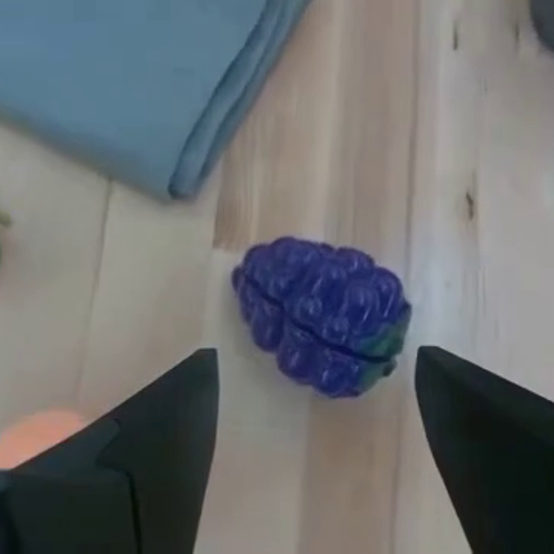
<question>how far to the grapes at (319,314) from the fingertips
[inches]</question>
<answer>1.6 inches</answer>
